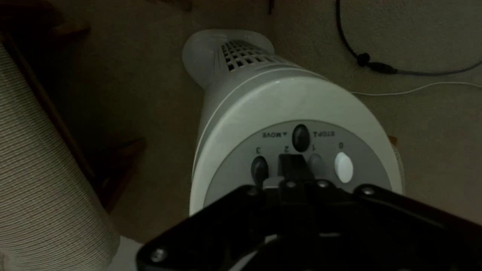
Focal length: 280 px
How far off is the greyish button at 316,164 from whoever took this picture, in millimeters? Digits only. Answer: 169
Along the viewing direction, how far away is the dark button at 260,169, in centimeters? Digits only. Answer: 16.6
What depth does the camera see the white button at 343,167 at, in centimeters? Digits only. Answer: 17.2
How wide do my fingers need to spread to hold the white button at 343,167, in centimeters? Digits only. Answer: 1.2
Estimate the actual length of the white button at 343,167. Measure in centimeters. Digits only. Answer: 1.9
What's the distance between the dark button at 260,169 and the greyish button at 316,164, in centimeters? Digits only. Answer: 3.5
